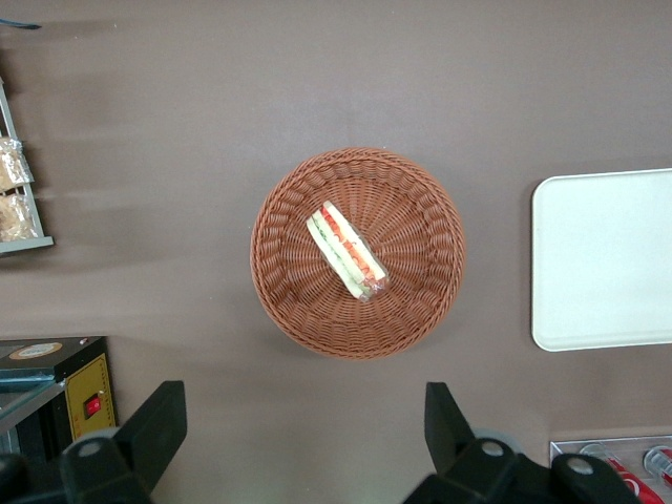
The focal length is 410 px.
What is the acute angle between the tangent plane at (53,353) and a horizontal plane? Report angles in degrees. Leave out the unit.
89
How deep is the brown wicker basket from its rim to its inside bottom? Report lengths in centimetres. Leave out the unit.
4.5
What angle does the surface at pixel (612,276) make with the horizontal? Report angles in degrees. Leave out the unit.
0
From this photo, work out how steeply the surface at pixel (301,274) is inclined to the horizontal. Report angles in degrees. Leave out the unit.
1
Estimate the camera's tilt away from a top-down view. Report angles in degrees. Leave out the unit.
8
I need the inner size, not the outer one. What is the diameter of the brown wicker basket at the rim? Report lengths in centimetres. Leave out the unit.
27.5
